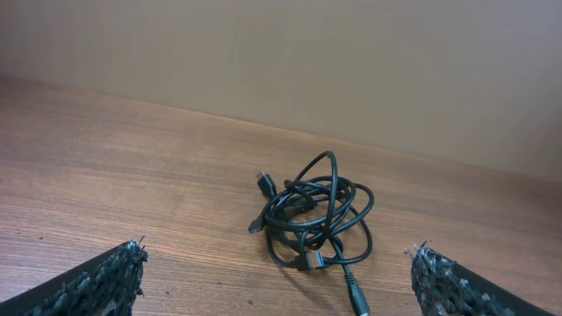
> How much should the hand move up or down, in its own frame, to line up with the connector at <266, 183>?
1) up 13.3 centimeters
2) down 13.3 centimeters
2
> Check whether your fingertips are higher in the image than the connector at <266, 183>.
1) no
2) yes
1
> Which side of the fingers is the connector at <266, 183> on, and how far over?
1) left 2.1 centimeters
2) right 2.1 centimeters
1
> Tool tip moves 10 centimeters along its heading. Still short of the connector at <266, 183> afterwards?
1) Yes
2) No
1
